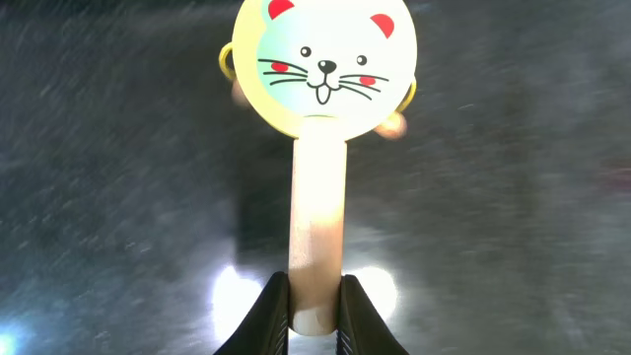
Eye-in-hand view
[INFO] farther object (the cat-faced rattle drum at x=325, y=59 | point x=255, y=238): point x=255, y=238
[INFO] the cat-faced rattle drum at x=325, y=59 / point x=63, y=35 distance: 0.201 m
[INFO] line length point x=213, y=233 to point x=21, y=139: 0.125 m
[INFO] distance camera to point x=411, y=110: 0.220 m
